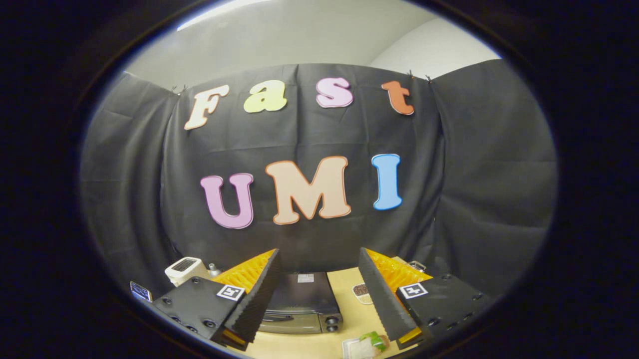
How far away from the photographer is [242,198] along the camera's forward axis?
2.286 feet

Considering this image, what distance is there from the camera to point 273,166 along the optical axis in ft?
2.294

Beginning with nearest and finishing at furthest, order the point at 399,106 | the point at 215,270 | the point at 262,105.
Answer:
the point at 215,270, the point at 262,105, the point at 399,106

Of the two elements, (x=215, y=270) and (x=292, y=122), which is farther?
(x=292, y=122)

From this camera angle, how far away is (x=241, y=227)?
70.8 cm

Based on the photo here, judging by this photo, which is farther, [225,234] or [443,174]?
[443,174]

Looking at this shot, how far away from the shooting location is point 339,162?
73.7 centimetres

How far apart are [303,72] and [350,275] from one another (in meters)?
1.282

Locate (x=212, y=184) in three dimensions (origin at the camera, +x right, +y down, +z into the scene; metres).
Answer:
(-0.553, -0.008, 0.680)

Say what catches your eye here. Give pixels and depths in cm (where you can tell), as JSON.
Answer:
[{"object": "white appliance", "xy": [185, 269]}, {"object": "wooden table", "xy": [349, 304], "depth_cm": 46.6}, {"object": "dark toaster oven", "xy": [299, 299], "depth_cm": 32.8}]

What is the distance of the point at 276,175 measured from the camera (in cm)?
70.3

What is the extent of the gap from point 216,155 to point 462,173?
1.344 metres

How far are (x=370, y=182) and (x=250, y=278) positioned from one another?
2.451 ft

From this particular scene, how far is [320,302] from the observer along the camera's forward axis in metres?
0.314

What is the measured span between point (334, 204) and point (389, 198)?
288mm

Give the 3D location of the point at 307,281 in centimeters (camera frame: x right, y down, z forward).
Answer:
(-5.1, 33.6, 42.0)

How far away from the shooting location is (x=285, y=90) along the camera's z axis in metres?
0.696

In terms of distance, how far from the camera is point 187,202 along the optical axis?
0.661m
